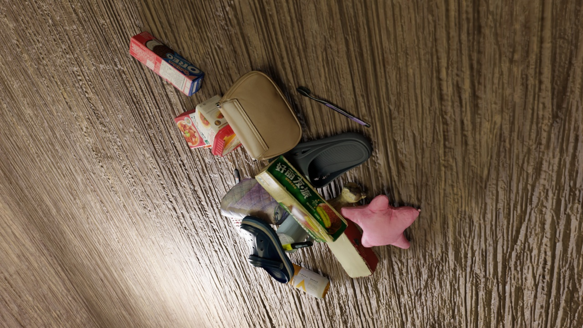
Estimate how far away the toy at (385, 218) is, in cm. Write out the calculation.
Opposite edges: (340, 210), (420, 210)
Real size across the line of sight ~ 19.5 cm
Size in pixels = 420 - 340 = 80 px
Focal length ~ 420 px
Depth = focal length * real size / size in pixels = 420 * 19.5 / 80 = 102.4 cm
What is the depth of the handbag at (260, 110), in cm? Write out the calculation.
Opposite edges: (237, 79), (285, 152)
Real size across the line of sight ~ 20.6 cm
Size in pixels = sqrt((285 - 237)**2 + (152 - 79)**2) = 87 px
Depth = focal length * real size / size in pixels = 420 * 20.6 / 87 = 99.4 cm
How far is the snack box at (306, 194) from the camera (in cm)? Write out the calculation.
Opposite edges: (267, 165), (338, 237)
Real size across the line of sight ~ 24.9 cm
Size in pixels = sqrt((338 - 267)**2 + (237 - 165)**2) = 101 px
Depth = focal length * real size / size in pixels = 420 * 24.9 / 101 = 103.5 cm
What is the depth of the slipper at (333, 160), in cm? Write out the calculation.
Opposite edges: (299, 172), (362, 134)
Real size across the line of sight ~ 17.6 cm
Size in pixels = sqrt((362 - 299)**2 + (172 - 134)**2) = 74 px
Depth = focal length * real size / size in pixels = 420 * 17.6 / 74 = 99.9 cm
